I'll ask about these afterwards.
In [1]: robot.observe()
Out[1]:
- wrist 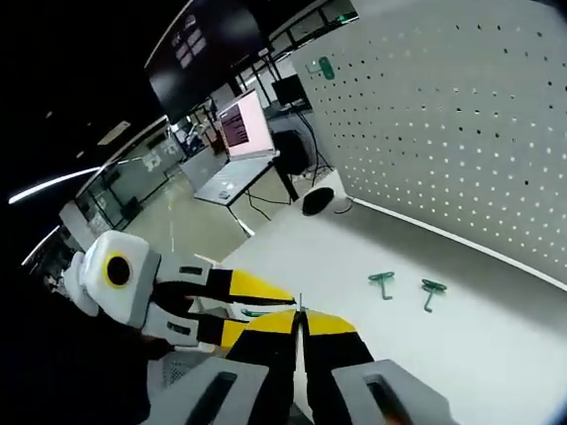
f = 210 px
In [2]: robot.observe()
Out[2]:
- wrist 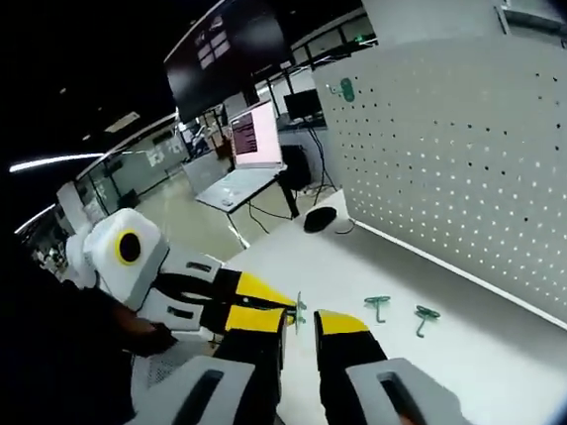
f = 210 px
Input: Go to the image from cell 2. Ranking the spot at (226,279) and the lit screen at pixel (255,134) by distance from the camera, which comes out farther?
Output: the lit screen at pixel (255,134)
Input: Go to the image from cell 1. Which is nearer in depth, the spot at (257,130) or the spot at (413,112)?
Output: the spot at (413,112)
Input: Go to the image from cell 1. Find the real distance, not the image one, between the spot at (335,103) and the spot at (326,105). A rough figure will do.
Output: 1 inch
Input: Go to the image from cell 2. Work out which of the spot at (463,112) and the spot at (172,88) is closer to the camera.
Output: the spot at (463,112)
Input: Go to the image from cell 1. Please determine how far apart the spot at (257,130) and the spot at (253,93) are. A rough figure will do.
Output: 5 inches
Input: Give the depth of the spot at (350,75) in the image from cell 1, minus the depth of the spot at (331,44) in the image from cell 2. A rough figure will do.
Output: -109 inches
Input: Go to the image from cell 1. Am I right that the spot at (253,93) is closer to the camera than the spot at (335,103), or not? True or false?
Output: false
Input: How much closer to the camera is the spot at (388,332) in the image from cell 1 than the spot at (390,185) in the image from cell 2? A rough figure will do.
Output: 4 inches
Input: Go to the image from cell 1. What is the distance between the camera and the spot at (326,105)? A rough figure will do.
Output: 14 inches
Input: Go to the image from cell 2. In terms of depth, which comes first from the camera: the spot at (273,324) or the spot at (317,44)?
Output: the spot at (273,324)
